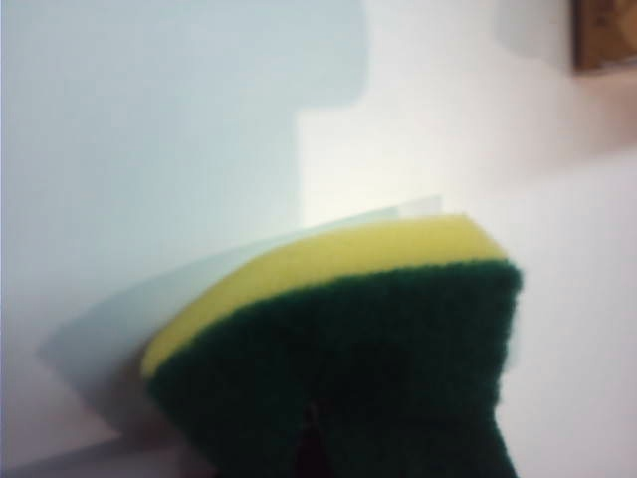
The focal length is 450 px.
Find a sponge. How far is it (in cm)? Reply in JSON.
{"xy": [374, 326], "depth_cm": 8.1}
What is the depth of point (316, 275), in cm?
7.9
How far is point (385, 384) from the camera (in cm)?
8.4
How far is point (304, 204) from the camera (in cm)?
9.7
